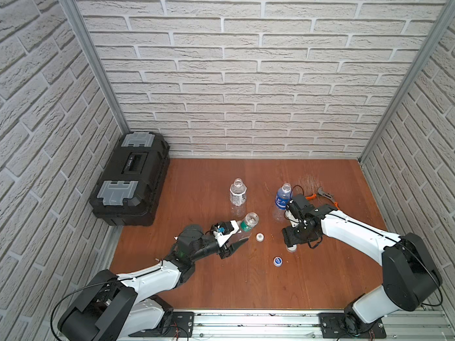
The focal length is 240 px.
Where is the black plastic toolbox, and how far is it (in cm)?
(128, 191), 86.9 cm
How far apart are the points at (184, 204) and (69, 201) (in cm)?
41.3
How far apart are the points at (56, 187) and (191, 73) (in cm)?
61.1
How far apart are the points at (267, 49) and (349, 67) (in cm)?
32.7
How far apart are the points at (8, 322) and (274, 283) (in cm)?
73.9
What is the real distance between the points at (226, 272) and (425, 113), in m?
0.925
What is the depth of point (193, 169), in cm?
118.1
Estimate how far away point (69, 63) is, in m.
0.764
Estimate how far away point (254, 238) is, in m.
0.954
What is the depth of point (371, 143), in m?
1.164
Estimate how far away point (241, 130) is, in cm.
114.7
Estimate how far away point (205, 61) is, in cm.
88.9
